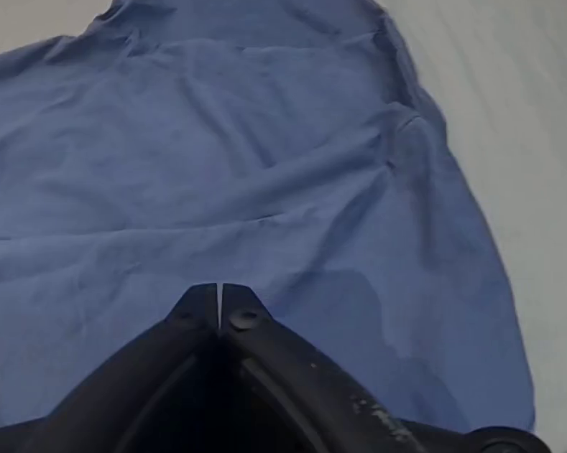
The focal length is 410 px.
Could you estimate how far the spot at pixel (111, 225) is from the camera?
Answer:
22 centimetres
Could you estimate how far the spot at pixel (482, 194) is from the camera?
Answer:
23 centimetres
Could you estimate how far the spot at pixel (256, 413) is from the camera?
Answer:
8 centimetres
